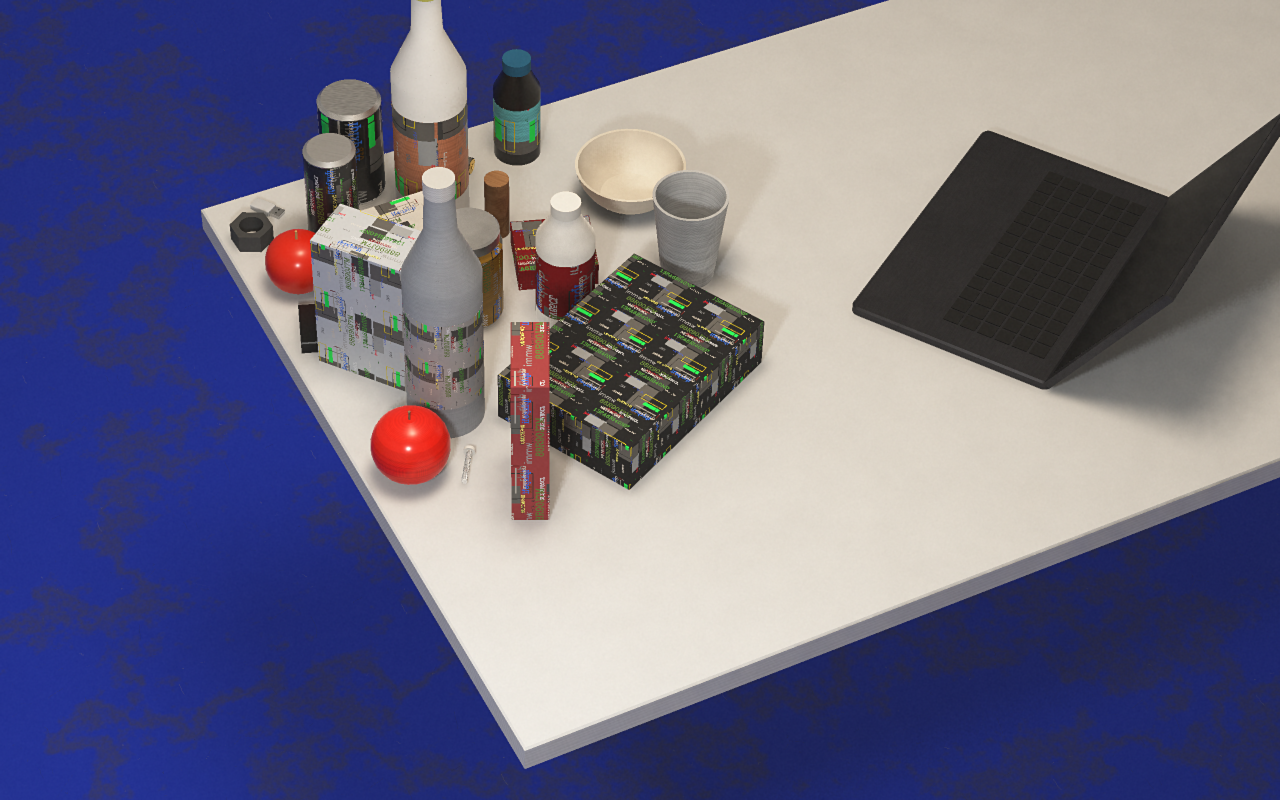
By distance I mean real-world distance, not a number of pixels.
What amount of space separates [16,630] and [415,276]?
1.14 metres

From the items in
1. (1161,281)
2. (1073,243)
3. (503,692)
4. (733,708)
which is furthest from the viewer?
(733,708)

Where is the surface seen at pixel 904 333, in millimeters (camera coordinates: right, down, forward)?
(266, -67, 2969)

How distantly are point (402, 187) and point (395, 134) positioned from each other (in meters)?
0.07

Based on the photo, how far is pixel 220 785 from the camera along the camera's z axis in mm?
3477

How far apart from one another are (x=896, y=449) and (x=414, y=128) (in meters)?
0.58

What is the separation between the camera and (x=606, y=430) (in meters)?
2.79

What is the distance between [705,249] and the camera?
2968 millimetres

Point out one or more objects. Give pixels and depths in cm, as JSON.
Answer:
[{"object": "bowl", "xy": [626, 168], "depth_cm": 312.8}, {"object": "bottle", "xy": [517, 110], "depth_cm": 308.5}]

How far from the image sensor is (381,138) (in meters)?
3.05

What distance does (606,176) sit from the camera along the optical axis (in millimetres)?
3120

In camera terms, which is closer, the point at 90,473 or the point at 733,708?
the point at 733,708

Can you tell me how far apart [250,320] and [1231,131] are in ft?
4.74

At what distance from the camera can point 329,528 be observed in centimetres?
376.6

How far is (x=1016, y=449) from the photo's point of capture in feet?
9.40

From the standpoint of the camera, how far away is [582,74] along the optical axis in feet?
14.49

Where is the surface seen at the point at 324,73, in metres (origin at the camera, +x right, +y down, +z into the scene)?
(-0.470, -0.487, 4.403)
